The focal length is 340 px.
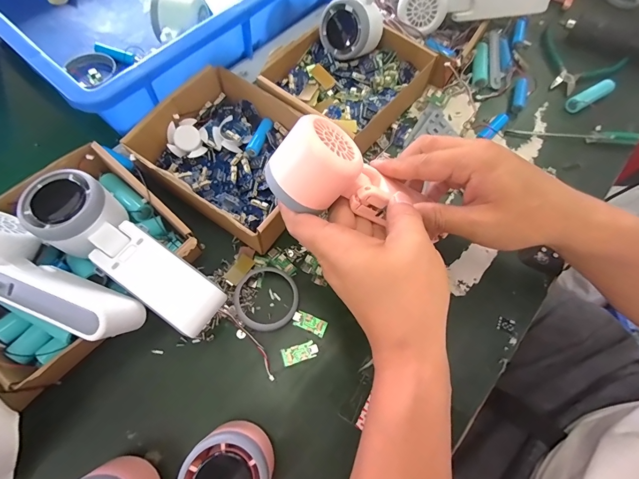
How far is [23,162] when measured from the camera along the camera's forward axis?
0.491 m

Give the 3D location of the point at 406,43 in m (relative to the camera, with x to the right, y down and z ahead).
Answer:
(0.101, -0.227, 0.389)

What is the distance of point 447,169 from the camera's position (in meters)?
0.251

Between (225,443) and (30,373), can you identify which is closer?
(225,443)

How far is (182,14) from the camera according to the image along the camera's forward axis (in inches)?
15.31

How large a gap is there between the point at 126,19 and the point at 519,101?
1.698ft

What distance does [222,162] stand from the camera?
357mm

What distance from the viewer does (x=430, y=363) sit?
20.1 cm

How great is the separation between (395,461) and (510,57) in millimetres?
500

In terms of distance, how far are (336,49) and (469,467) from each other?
50.2cm

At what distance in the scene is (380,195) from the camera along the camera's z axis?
0.261 metres

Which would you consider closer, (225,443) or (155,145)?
(225,443)

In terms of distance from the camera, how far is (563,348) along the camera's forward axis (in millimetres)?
461

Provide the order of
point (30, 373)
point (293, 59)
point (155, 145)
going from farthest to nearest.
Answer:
point (293, 59) → point (155, 145) → point (30, 373)

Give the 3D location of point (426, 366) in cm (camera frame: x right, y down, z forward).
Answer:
(6.3, 7.5, 19.9)

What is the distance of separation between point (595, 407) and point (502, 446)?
0.123 meters

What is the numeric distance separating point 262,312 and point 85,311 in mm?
139

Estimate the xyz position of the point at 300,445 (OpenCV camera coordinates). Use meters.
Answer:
(-0.015, 0.165, 0.269)

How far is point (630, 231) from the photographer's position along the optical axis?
0.813ft

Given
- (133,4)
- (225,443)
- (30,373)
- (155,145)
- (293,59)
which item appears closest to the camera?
(225,443)

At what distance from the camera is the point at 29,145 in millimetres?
491

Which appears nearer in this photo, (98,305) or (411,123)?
(98,305)

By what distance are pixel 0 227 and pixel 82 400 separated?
167mm
